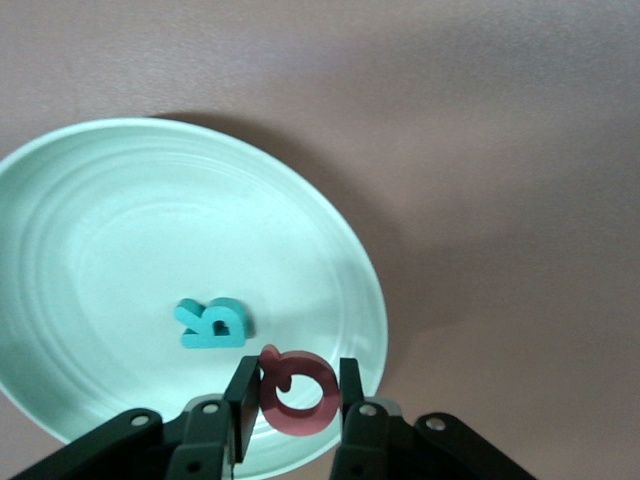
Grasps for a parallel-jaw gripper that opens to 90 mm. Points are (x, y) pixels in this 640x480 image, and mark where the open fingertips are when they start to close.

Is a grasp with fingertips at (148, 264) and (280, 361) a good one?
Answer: Yes

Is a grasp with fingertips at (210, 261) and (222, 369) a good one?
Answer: Yes

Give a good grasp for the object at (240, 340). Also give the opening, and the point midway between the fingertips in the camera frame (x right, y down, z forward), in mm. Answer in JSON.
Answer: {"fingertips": [[208, 279], [222, 355]], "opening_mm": 46, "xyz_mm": [-56, 39, 200]}

